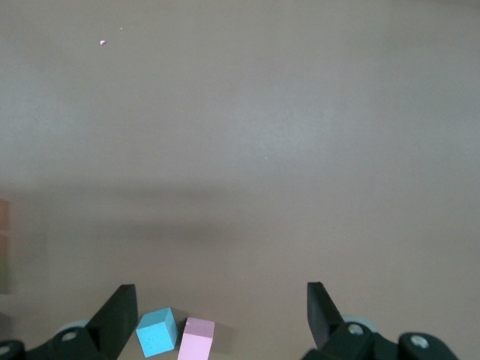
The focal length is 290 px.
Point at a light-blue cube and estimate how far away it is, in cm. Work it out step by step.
Pixel: (157, 333)
Edge pixels: (138, 338), (176, 326)
Size in pixels = √((176 - 138)² + (338 - 326)²) = 40 px
Actual size ≈ 7.6 cm
Depth = focal length × actual size / size in pixels = 290 × 7.6 / 40 = 55.1 cm
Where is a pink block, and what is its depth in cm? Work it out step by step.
Pixel: (197, 339)
Edge pixels: (182, 338), (211, 343)
Size in pixels = √((211 - 182)² + (343 - 338)²) = 29 px
Actual size ≈ 5.8 cm
Depth = focal length × actual size / size in pixels = 290 × 5.8 / 29 = 58.0 cm
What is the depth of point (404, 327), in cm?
63.4
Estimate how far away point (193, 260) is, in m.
0.609
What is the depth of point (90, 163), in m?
0.586
